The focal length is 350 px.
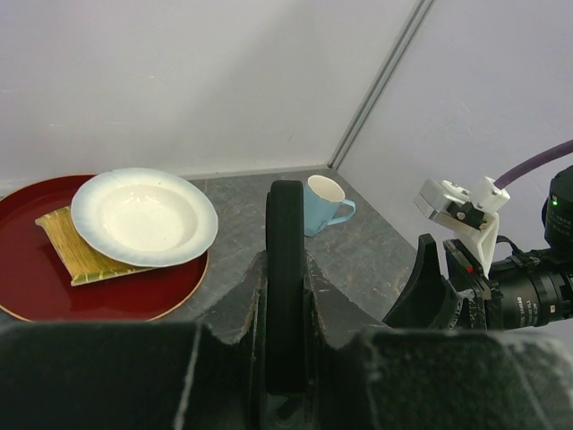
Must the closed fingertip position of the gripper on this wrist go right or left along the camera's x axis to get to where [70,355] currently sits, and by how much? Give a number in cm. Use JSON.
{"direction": "left", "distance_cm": 1.9}

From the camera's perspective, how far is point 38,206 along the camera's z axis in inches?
20.62

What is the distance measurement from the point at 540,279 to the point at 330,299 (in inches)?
10.01

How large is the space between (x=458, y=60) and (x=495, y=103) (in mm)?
131

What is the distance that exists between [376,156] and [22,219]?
2.624ft

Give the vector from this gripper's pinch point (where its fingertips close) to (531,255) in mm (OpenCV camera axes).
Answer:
(202, 14, 141)

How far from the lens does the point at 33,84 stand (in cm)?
48.2

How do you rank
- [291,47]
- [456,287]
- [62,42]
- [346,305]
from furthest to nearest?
[291,47], [62,42], [456,287], [346,305]

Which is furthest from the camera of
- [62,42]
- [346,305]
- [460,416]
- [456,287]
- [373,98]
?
[373,98]

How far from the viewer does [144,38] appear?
20.69 inches

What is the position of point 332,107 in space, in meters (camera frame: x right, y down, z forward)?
(0.105, -0.280, 0.899)

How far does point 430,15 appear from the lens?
0.814 m

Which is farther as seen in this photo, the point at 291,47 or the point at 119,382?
the point at 291,47

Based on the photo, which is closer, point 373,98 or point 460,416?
point 460,416

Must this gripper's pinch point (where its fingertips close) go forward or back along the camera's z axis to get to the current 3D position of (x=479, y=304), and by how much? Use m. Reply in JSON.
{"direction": "forward", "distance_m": 0.102}

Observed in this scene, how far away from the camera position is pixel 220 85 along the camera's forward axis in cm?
66.2

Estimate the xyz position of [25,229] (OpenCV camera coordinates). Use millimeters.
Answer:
(-376, 19, 491)

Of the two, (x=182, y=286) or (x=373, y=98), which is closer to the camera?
(x=182, y=286)

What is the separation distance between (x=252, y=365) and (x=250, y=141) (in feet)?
2.538

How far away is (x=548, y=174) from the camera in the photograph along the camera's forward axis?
69.3 cm

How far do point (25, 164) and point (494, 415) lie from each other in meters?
0.683

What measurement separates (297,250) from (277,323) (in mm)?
24

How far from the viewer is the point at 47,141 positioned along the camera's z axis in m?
0.542

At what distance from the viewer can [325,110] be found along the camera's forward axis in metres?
0.893

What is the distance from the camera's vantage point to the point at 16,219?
0.495 m

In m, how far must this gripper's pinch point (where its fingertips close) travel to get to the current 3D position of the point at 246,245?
0.512

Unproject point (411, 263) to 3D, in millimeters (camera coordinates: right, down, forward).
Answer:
(281, 111, 822)
